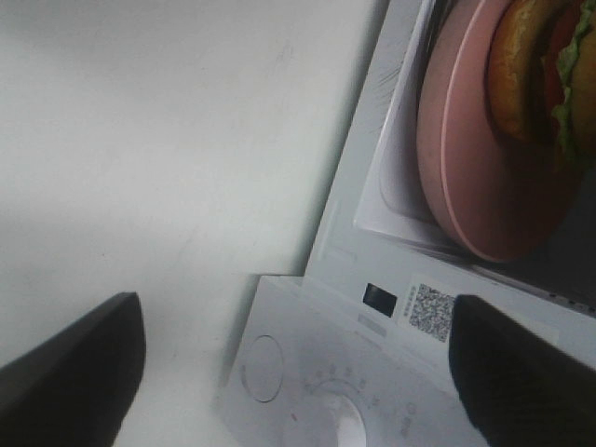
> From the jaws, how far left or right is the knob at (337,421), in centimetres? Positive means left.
-1.9
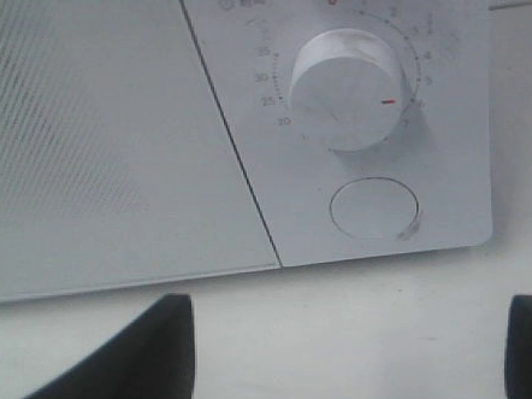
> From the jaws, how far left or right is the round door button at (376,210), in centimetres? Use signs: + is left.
-1.2
